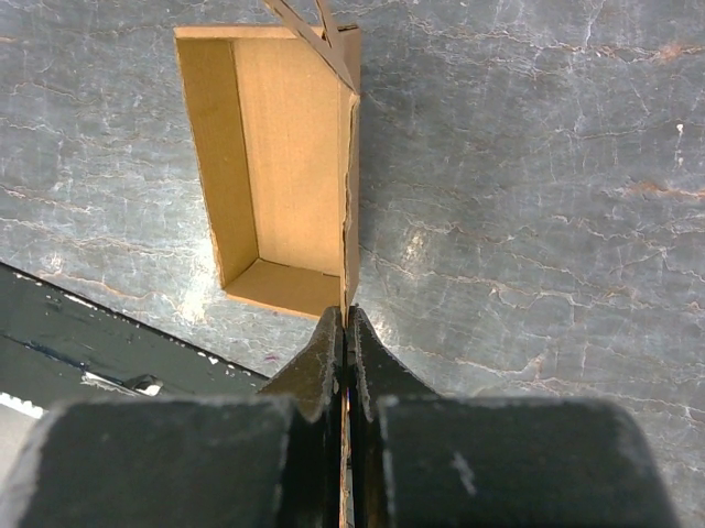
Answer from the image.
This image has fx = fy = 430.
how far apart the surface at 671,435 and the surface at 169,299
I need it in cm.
About 45.3 centimeters

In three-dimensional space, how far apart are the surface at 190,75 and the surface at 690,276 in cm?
About 40.0 centimeters

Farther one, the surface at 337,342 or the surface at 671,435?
The surface at 671,435

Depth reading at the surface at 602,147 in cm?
About 33.3 centimeters

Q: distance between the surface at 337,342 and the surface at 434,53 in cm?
About 29.2 centimeters

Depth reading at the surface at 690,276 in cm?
About 34.6 centimeters

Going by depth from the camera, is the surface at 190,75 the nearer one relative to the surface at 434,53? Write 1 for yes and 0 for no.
1

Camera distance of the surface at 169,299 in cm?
About 37.6 centimeters

